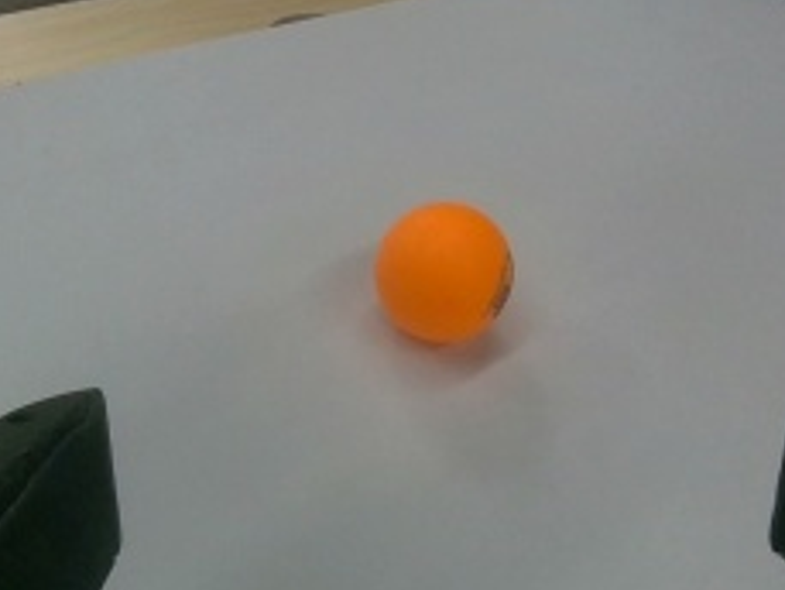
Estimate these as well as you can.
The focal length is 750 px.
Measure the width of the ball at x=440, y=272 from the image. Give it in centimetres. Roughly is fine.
roughly 4 centimetres
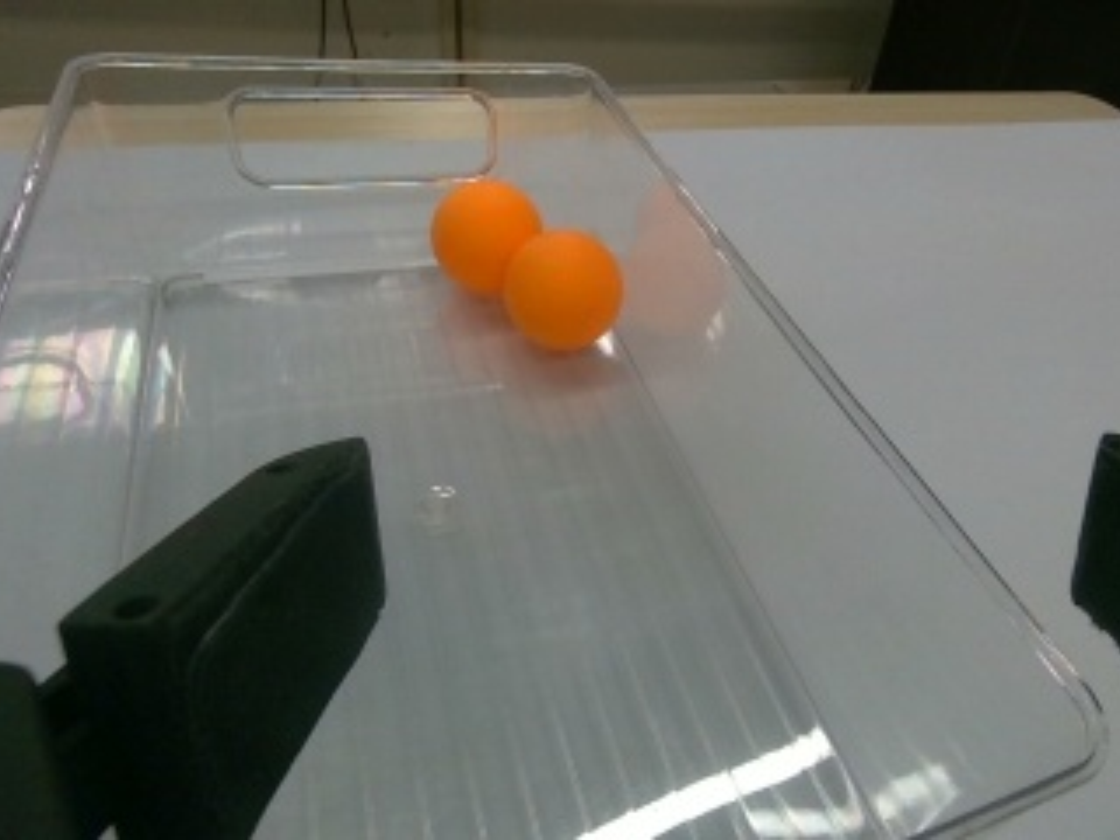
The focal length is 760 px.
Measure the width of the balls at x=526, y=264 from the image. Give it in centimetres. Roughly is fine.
roughly 4 centimetres
